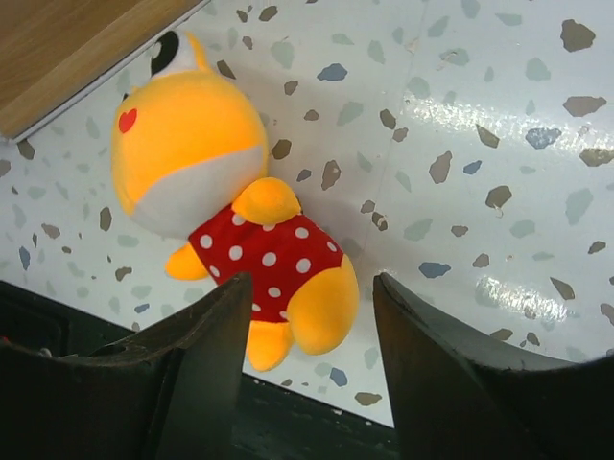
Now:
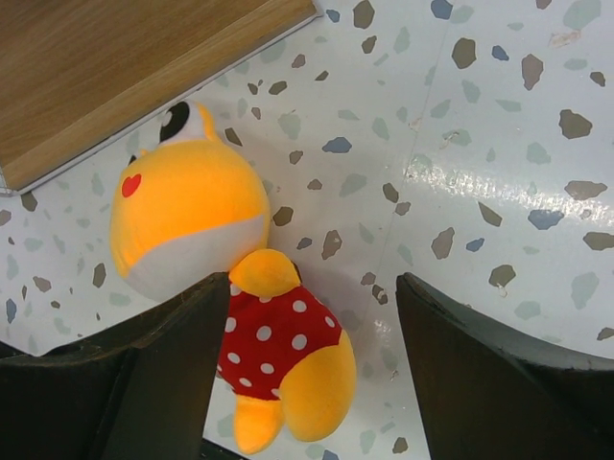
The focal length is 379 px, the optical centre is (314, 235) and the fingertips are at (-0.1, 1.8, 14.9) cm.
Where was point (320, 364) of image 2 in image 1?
[323, 285]
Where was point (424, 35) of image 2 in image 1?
out of view
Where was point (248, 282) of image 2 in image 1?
[251, 211]
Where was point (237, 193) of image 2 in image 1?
[234, 123]
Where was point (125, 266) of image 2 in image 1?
[130, 203]
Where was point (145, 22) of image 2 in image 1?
out of view
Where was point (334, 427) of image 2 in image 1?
[339, 341]
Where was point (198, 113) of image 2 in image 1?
[187, 43]
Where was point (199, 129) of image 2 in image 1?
[190, 60]
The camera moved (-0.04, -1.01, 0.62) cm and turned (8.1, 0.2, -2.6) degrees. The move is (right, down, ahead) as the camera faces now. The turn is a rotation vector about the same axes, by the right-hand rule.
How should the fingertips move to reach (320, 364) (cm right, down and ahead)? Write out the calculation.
Same point in image 1: (323, 285)
Lens distortion: small
Corrected for the turn = (323, 285) rotated by (-8.1, -0.2, 2.6) degrees = (318, 341)
Disparity in y = 341 − 364 = -23 px
Pixels from centre = 341 − 235 = 106 px
Depth = (focal length × move down − pixels from centre × move ahead) ÷ disparity = (379 × (-1.01) − 106 × 0.62) ÷ (-23) = (-382.79 − 65.72) ÷ (-23) = -448.51 ÷ (-23) = 19.5 cm
Right of the camera = (x − centre x) × depth ÷ focal length = (320 − 314) × 19.5 ÷ 379 = 0.3 cm
Down from the camera = (y − centre y) × depth ÷ focal length = (364 − 235) × 19.5 ÷ 379 = 6.6 cm
Offset = (right, down, depth) − fingertips = (0.3, 6.6, 19.5) − (-0.1, 1.8, 14.9) = (0.4, 4.8, 4.6) cm
Would closing now pinch that exact spot? no
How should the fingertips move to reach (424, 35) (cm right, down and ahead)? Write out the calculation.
Same point in image 1: out of view, so can't triangulate
Estimated depth ≈ 23.9 cm
Right of the camera ≈ 7.0 cm
Down from the camera ≈ -12.8 cm
Offset = (right, down, depth) − fingertips = (7.0, -12.8, 23.9) − (-0.1, 1.8, 14.9) = (7.1, -14.6, 9.0) cm
Would closing now pinch that exact spot? no
